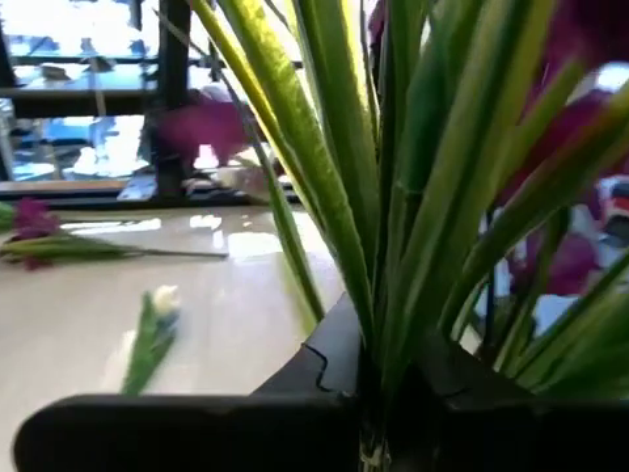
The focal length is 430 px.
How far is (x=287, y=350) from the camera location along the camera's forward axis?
1.462ft

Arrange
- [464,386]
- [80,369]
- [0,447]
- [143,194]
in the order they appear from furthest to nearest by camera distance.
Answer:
1. [143,194]
2. [80,369]
3. [0,447]
4. [464,386]

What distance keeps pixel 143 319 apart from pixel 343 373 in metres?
0.41

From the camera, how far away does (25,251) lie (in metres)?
0.56

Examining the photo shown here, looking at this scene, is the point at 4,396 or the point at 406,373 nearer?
the point at 406,373

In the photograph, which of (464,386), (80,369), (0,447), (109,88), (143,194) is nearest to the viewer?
(464,386)

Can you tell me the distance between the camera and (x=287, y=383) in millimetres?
63

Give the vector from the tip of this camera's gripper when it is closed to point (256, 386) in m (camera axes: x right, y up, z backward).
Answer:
(-0.069, -0.122, -0.292)

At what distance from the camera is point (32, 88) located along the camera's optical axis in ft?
3.34

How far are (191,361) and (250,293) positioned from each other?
0.13m

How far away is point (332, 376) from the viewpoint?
0.211 feet

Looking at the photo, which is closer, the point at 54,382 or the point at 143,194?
the point at 54,382

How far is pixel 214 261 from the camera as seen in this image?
1.985 feet

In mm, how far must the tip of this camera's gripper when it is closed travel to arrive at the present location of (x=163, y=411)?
78

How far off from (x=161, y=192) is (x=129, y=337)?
354 mm

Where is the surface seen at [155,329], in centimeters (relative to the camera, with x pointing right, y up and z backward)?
(-15.9, -9.4, -42.7)

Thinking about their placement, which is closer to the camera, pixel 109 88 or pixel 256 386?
pixel 256 386

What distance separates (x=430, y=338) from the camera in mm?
77

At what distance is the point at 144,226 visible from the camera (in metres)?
0.70

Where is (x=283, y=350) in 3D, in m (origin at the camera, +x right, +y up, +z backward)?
(-0.032, -0.120, -0.445)

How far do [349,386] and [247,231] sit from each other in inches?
25.51

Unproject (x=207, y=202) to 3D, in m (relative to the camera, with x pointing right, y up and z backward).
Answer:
(-0.190, 0.059, -0.764)

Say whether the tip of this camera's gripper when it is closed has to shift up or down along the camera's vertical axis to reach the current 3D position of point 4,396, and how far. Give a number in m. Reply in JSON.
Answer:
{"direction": "down", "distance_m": 0.121}

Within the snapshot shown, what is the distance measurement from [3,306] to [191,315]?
0.21m

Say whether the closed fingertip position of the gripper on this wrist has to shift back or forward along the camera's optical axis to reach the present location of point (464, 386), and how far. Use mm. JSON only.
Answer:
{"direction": "back", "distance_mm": 47}

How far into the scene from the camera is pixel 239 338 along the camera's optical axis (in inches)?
18.10
